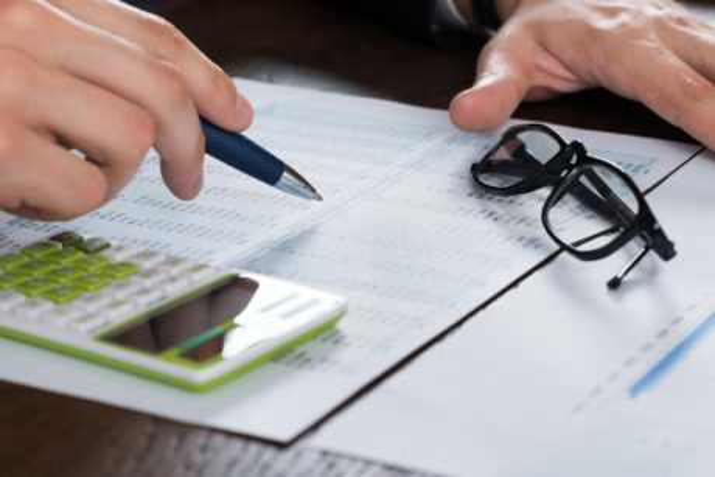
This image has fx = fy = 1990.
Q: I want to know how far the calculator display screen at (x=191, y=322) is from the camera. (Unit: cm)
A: 88.1 centimetres.
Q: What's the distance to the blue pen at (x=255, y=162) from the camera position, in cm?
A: 101.1 centimetres.
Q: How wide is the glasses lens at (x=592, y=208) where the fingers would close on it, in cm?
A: 4.6 centimetres.
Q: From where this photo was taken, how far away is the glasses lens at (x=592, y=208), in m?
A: 1.037 metres.
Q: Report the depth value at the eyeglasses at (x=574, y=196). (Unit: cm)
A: 105.0 centimetres.
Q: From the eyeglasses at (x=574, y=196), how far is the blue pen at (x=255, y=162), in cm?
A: 17.1 centimetres.
